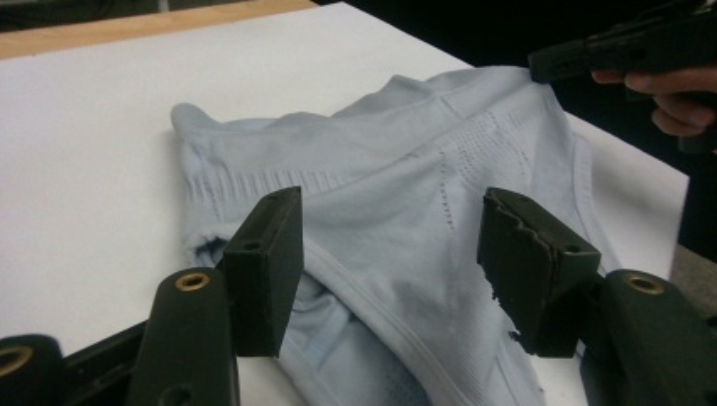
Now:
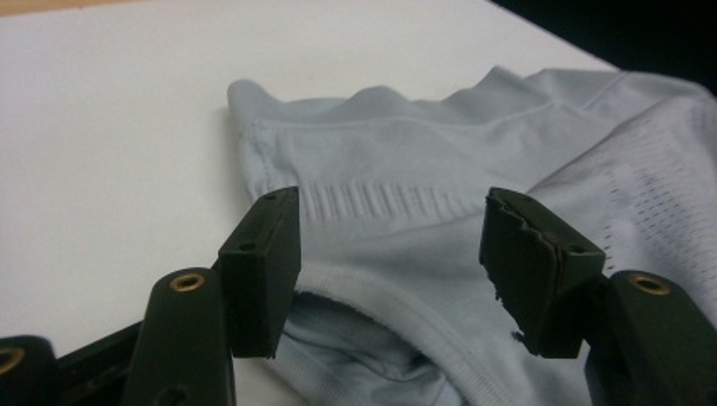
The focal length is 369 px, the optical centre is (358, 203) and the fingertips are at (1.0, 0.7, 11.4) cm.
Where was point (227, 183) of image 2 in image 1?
[171, 187]
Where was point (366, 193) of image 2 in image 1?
[277, 177]
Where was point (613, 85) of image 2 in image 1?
[483, 77]
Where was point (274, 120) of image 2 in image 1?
[209, 130]
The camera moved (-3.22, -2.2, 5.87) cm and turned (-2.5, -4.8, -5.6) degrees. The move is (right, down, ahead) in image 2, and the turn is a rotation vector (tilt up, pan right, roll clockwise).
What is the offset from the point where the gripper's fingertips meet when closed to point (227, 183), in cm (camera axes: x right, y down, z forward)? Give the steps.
Same point in image 1: (171, 187)
Lens distortion: small
Without the rotation = (171, 187) rotated by (2.5, 4.8, 5.6) degrees = (211, 156)
Shift in y = 156 - 183 = -27 px
Pixels from centre = 156 - 203 = -47 px
Depth = (focal length · move down - pixels from centre · move ahead) / shift = (369 · (-2.2) - (-47) · 5.87) / (-27) = (-811.8 - (-275.89)) / (-27) = -535.91 / (-27) = 19.8 cm
Right of the camera = (x - centre x) · depth / focal length = (227 - 358) · 19.8 / 369 = -7.0 cm
Down from the camera = (y - centre y) · depth / focal length = (183 - 203) · 19.8 / 369 = -1.1 cm
From the fingertips = (right, down, depth) - fingertips = (-7.0, -1.1, 19.8) - (1.0, 0.7, 11.4) = (-8.0, -1.8, 8.4) cm
If I closed now, would that point be between the fingertips? no
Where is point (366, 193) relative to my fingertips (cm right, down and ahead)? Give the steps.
Same point in image 1: (277, 177)
Lens distortion: small
Without the rotation = (277, 177) rotated by (2.5, 4.8, 5.6) degrees = (312, 155)
Shift in x = 312 - 366 = -54 px
Pixels from centre = 312 - 358 = -46 px
Depth = (focal length · move right - pixels from centre · move ahead) / shift = (369 · (-3.22) - (-46) · 5.87) / (-54) = (-1188.18 - (-270.02)) / (-54) = -918.16 / (-54) = 17.0 cm
Right of the camera = (x - centre x) · depth / focal length = (366 - 358) · 17.0 / 369 = 0.4 cm
Down from the camera = (y - centre y) · depth / focal length = (193 - 203) · 17.0 / 369 = -0.5 cm
From the fingertips = (right, down, depth) - fingertips = (0.4, -0.5, 17.0) - (1.0, 0.7, 11.4) = (-0.6, -1.2, 5.6) cm
If I closed now, would that point be between the fingertips? no
